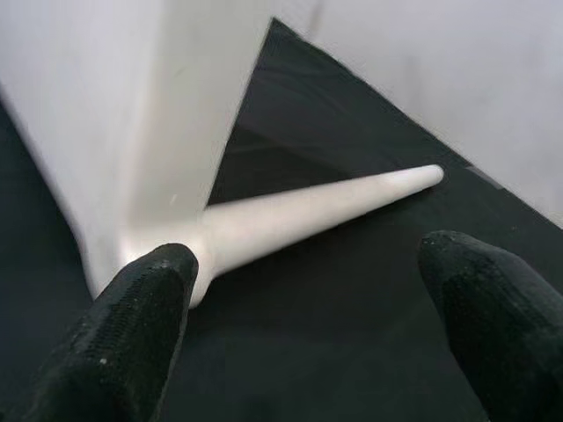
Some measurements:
i need the depth for the surface at column 405, row 218
Answer:
roughly 41.3 cm
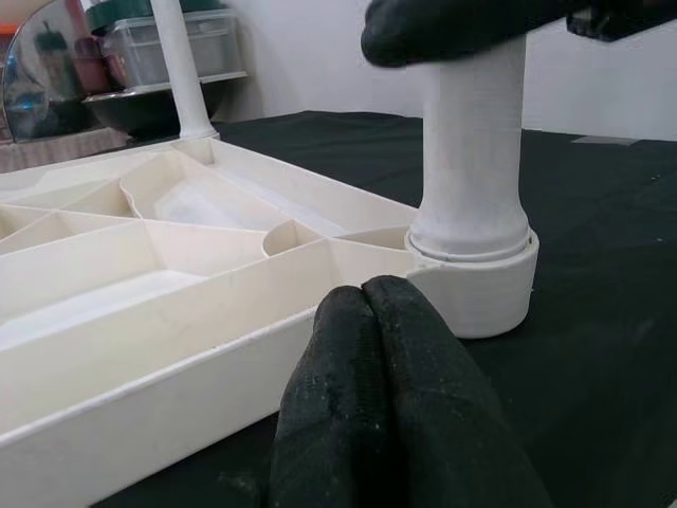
i need the depth for the surface at column 166, row 342
Answer:
roughly 17.6 cm
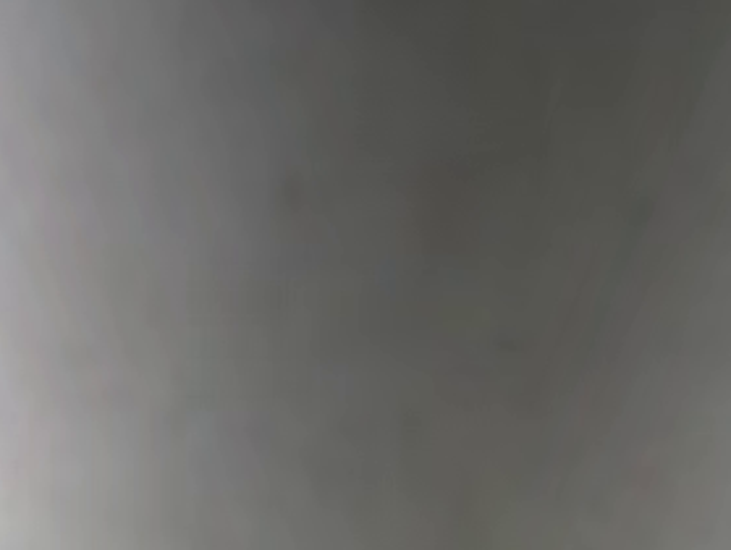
i need the depth for the surface at column 454, row 441
Answer:
roughly 6.3 cm
